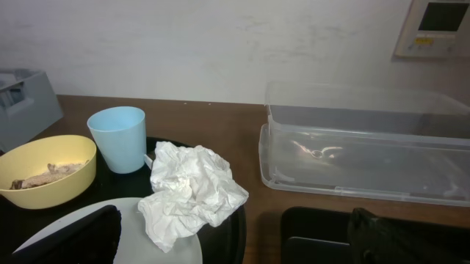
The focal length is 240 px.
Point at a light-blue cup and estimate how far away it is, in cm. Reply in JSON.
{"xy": [116, 124], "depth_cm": 37.3}
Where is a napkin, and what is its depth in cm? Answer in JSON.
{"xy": [198, 196], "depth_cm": 27.0}
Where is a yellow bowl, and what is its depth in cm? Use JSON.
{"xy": [61, 149], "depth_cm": 36.3}
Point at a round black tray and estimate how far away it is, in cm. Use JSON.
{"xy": [222, 238], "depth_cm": 26.6}
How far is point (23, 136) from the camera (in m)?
0.433
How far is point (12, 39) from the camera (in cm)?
57.9
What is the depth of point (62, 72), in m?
0.615
